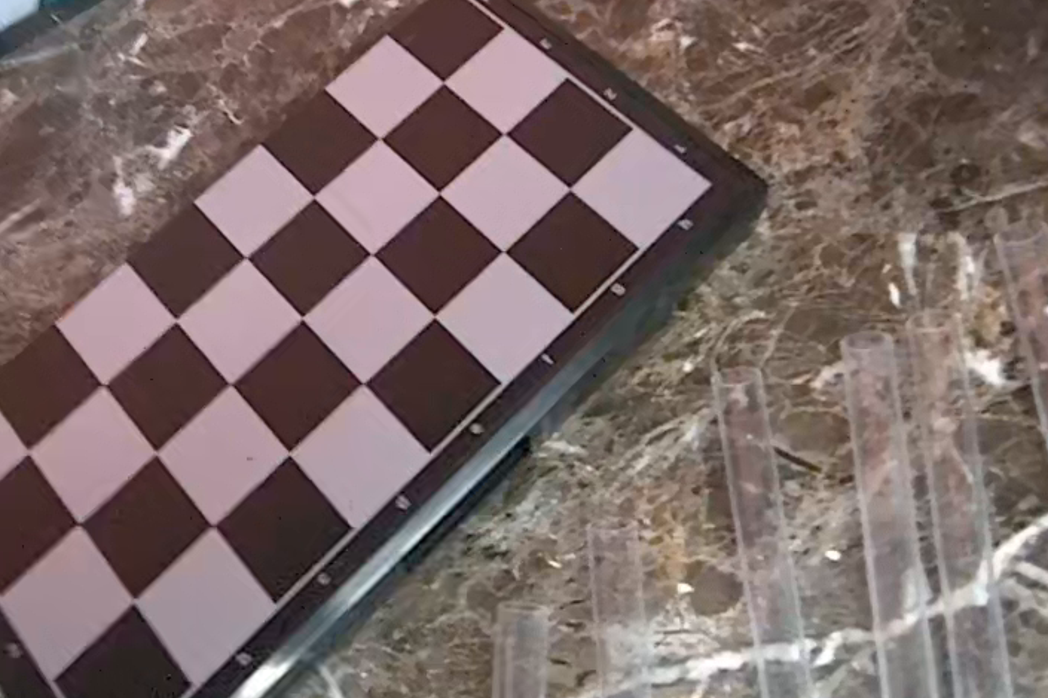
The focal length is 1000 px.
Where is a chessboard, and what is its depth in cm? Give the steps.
Location: (265, 413)
Edge pixels: (153, 233), (446, 528)
Size in the image = √((446 - 153)² + (528 - 233)²) = 416 px
Physical size ≈ 14.5 cm
Distance from the camera = focal length × physical size / size in the image = 1000 × 14.5 / 416 = 34.9 cm
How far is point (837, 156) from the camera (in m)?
0.365
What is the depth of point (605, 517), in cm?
32.5
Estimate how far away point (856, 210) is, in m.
0.355
